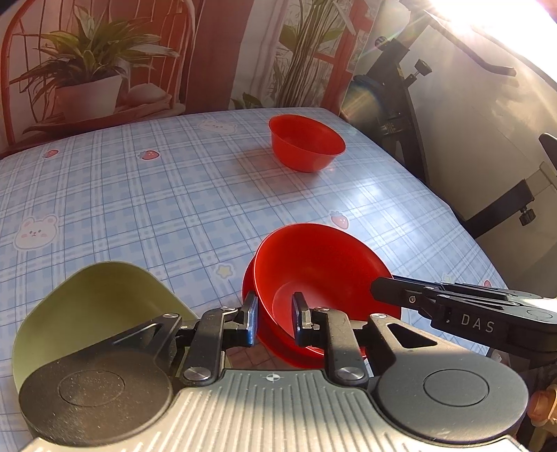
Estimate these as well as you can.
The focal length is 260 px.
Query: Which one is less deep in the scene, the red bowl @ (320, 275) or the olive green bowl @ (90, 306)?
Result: olive green bowl
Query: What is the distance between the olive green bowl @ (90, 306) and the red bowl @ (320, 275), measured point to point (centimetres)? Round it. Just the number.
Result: 19
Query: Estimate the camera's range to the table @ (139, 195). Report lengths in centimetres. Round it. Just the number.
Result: 25
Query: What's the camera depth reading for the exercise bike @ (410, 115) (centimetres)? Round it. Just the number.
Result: 61
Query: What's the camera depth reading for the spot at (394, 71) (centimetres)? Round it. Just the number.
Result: 59
